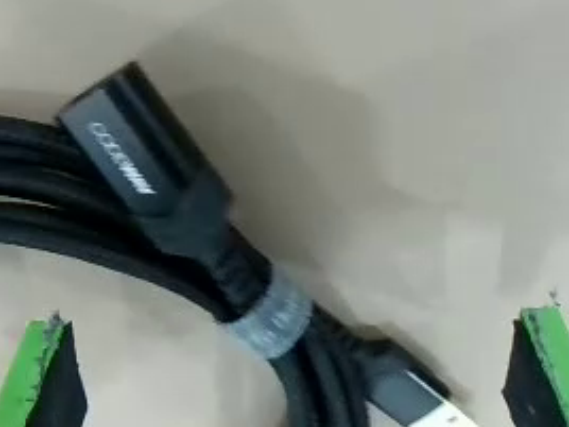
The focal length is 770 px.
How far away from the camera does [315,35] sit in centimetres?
13.5

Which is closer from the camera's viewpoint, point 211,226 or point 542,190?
point 211,226

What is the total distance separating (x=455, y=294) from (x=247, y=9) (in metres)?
0.075

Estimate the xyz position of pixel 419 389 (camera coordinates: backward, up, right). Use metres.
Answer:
(-0.166, -0.039, 0.030)

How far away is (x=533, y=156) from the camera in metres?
0.149

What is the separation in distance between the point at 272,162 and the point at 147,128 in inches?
1.25

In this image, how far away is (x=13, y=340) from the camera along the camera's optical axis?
6.26 inches

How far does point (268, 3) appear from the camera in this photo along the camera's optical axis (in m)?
0.132

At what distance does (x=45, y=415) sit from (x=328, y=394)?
62mm

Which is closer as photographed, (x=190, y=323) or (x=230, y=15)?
(x=230, y=15)

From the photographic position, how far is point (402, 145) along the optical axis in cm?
14.6

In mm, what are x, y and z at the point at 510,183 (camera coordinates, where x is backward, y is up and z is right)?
(-151, 6, 46)

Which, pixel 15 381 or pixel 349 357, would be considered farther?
pixel 349 357

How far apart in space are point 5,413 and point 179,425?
65 mm

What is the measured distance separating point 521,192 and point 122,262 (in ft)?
0.263

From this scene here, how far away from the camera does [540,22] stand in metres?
0.137

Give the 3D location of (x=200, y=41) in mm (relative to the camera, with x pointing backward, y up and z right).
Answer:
(-134, 31, -15)

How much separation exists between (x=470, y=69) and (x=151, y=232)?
6.6 centimetres

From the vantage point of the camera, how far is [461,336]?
16.7 centimetres

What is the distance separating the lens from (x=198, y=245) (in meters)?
0.129

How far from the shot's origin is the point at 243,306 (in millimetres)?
138
